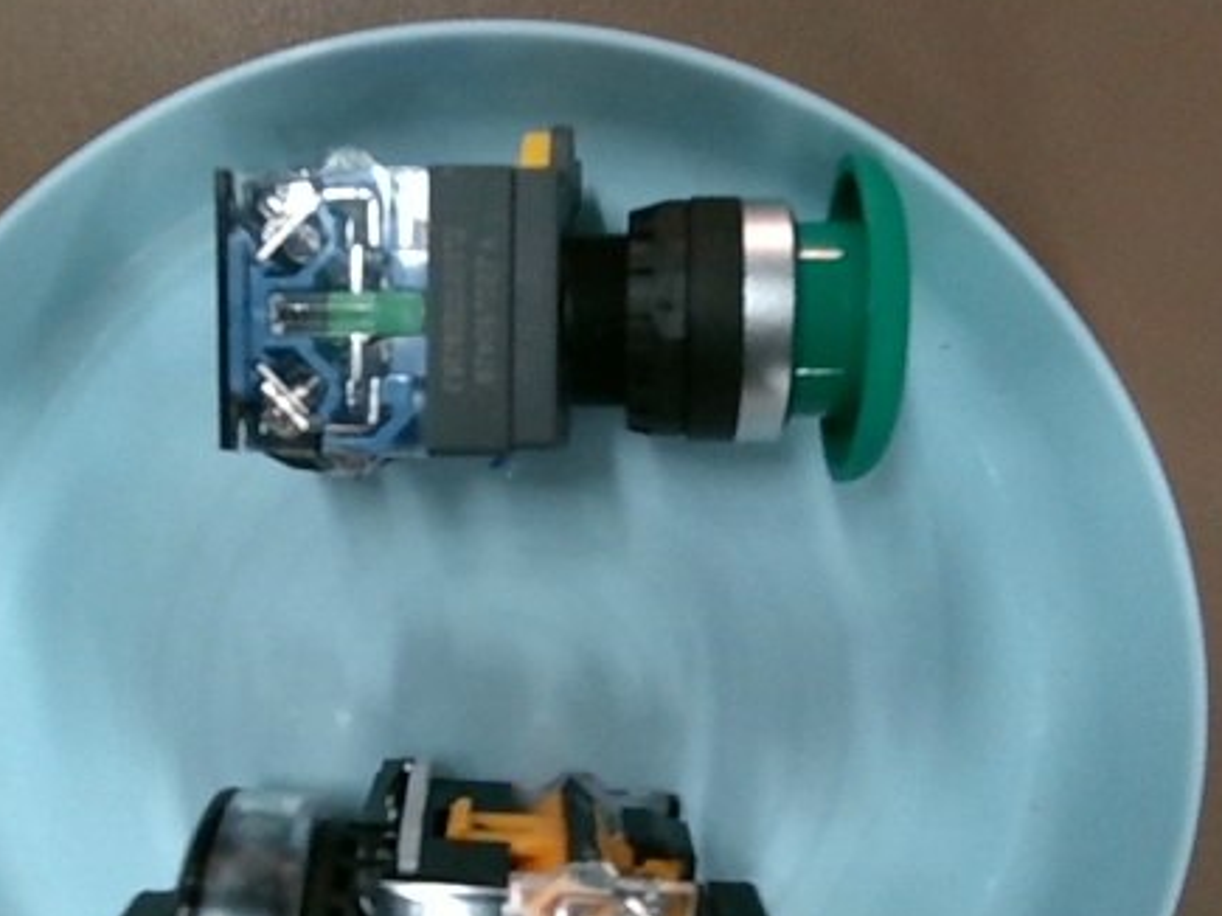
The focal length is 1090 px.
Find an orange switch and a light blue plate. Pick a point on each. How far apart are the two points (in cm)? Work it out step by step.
Orange switch: at (507, 827), depth ≈ 14.6 cm
Light blue plate: at (37, 670), depth ≈ 16.3 cm
Gap across the image ≈ 7.3 cm
Depth gap = 16.3 − 14.6 = 1.7 cm
Straight-line distance = √(gap across the image² + depth gap²) = √(7.3² + 1.7²) = 7.5 cm
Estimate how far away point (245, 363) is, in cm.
12.7
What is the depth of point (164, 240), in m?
0.146
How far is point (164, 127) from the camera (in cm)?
13.2
